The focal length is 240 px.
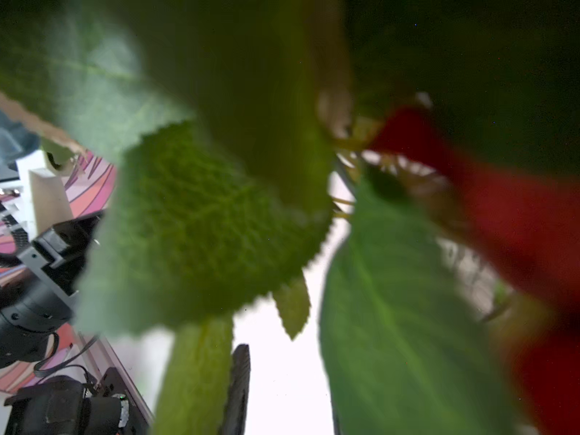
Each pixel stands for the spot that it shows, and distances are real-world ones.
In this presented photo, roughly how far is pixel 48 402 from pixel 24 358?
167mm

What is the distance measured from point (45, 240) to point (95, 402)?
346 mm

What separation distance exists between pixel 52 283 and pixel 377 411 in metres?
0.24

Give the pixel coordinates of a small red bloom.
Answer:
(557, 245)

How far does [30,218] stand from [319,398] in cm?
32.9

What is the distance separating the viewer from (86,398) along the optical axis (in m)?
0.38

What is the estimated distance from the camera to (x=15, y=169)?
0.638ft

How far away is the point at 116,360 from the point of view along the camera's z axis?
488 mm

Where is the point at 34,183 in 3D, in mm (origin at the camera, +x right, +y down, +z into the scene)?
(-211, -26, 199)

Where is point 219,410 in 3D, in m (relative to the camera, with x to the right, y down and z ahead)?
(-0.017, 0.044, 0.059)

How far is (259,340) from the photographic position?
36.0 cm

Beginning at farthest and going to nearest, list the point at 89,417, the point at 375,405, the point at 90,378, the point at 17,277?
the point at 90,378, the point at 89,417, the point at 17,277, the point at 375,405

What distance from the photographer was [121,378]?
45.4cm

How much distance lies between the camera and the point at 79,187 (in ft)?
1.86

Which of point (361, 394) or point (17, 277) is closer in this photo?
point (361, 394)

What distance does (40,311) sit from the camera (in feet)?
0.67

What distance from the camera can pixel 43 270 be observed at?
0.590 ft

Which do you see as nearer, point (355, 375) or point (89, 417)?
point (355, 375)
